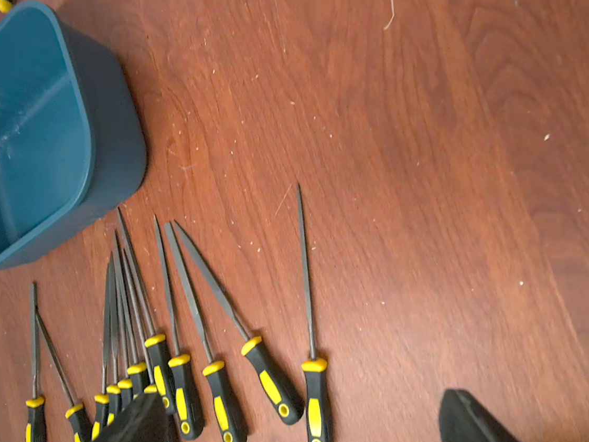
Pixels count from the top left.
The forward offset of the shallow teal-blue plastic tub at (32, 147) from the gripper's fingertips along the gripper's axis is 295 mm.
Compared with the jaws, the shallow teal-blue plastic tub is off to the left.
